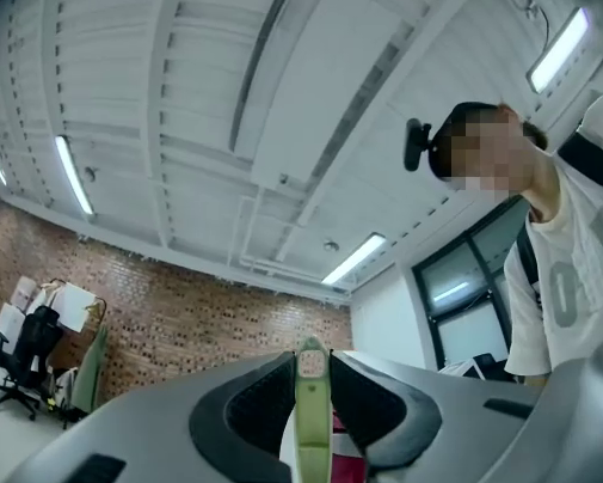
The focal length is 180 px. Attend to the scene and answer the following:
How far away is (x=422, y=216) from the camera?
7.212ft

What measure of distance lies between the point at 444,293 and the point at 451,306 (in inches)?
10.84

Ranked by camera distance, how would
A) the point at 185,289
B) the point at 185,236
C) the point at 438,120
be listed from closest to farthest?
the point at 438,120 < the point at 185,289 < the point at 185,236

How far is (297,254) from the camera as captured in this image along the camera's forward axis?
288.9cm

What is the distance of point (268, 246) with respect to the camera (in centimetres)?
278.8

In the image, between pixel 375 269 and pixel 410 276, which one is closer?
pixel 410 276

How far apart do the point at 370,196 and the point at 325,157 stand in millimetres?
731

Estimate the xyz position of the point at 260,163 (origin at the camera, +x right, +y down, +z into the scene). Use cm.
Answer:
(-34.0, -66.0, 146.3)

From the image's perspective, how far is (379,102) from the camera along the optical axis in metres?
1.182

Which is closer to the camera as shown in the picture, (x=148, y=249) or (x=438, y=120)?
(x=438, y=120)

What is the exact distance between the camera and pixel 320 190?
1.818 metres

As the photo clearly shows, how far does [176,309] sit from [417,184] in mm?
3481

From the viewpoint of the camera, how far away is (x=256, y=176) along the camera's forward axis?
1.555m

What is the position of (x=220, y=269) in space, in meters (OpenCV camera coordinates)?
(-1.313, 0.434, 2.758)

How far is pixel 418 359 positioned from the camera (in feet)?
5.535

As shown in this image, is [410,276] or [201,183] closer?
[201,183]

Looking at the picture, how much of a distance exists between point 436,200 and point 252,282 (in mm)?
2926

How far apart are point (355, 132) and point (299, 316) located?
265.2 centimetres

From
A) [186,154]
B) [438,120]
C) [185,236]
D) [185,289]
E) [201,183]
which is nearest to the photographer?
[438,120]

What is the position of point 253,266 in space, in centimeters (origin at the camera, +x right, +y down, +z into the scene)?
(-73.4, 36.9, 270.6)

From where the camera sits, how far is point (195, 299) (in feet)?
7.615

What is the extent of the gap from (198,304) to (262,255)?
1234 millimetres

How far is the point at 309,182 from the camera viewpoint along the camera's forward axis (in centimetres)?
197.1
